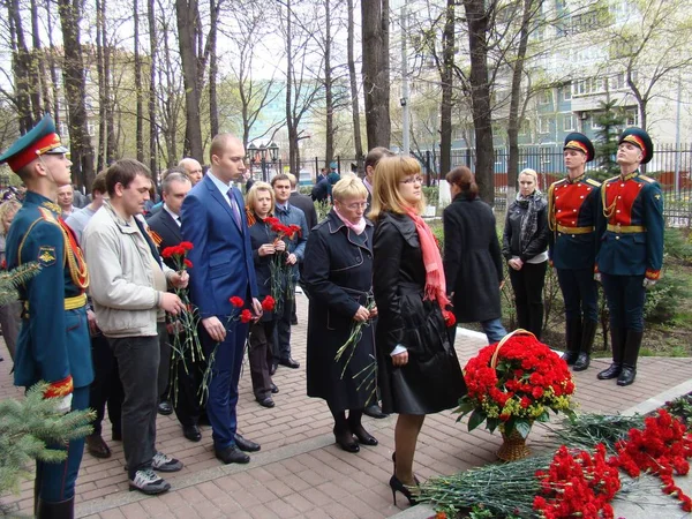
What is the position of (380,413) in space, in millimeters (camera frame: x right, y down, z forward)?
(280, 1269, 5133)

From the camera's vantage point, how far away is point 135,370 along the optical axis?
3.71 m

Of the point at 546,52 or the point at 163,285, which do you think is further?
the point at 546,52

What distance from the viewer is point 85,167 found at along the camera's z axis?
1841 centimetres

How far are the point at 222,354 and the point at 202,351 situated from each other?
0.38 metres

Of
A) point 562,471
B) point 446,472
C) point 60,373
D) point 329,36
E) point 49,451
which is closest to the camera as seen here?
point 49,451

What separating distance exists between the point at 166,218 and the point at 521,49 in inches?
504

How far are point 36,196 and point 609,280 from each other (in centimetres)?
486

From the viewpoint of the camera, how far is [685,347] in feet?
24.4

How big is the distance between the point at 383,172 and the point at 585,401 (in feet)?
9.79

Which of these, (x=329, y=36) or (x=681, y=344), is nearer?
(x=681, y=344)

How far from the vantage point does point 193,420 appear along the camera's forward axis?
16.0 feet

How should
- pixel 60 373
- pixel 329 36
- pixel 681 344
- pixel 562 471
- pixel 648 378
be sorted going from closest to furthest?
1. pixel 60 373
2. pixel 562 471
3. pixel 648 378
4. pixel 681 344
5. pixel 329 36

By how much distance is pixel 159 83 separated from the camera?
23.0 m

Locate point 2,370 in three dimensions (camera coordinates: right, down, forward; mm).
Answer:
(-3872, 1256, 7027)

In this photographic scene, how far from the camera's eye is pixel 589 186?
6.05 metres

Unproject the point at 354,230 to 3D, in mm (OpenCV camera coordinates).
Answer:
(60, -203, 4309)

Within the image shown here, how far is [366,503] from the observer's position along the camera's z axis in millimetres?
3725

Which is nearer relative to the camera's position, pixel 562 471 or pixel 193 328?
pixel 562 471

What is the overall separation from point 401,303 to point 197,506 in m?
1.72

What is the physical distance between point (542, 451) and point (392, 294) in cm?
177

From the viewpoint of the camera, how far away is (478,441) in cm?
464

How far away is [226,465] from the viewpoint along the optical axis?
426 centimetres
